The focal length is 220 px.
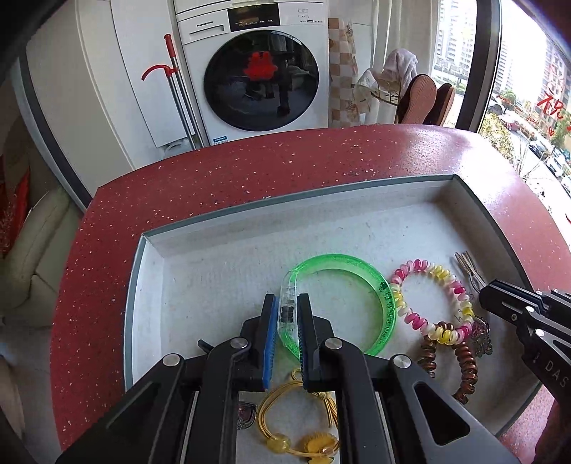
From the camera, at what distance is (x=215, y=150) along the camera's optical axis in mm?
266

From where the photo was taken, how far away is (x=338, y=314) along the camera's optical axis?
0.13 metres

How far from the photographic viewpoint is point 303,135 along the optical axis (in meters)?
0.27

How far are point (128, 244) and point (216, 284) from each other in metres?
0.12

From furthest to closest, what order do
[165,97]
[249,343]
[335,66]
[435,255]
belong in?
[335,66], [165,97], [435,255], [249,343]

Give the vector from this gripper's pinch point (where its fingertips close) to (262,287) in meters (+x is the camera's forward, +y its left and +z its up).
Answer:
(0.018, 0.017, 0.005)

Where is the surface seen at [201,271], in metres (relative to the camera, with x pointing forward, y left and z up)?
(0.159, 0.066, -0.021)

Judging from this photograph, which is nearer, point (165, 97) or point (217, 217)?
point (217, 217)

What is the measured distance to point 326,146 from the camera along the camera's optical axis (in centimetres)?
25.2

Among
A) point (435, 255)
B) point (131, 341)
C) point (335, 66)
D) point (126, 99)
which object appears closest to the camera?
point (131, 341)

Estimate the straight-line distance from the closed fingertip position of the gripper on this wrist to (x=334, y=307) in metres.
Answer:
0.03

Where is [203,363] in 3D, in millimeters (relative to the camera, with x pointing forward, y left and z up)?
(72, 33, -46)

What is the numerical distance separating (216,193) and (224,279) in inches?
4.08

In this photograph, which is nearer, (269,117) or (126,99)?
(126,99)

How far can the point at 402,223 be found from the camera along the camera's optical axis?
0.559 feet

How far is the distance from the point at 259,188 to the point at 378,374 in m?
0.19

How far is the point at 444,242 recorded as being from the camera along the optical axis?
156 millimetres

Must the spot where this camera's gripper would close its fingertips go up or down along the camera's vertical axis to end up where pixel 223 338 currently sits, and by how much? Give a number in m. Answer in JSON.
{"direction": "down", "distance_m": 0.027}

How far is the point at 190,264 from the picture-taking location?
16.3cm

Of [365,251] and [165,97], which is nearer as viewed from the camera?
[365,251]

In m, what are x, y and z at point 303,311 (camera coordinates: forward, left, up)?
(0.102, -0.008, -0.032)

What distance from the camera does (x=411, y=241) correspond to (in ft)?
0.53

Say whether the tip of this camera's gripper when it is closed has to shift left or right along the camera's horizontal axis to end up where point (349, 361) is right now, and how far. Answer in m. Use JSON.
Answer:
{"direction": "right", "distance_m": 0.022}

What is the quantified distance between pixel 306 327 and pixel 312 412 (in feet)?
0.20

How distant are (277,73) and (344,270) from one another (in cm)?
92.4

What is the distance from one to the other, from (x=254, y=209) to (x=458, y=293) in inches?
6.39

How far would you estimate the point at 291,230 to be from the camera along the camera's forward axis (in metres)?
0.17
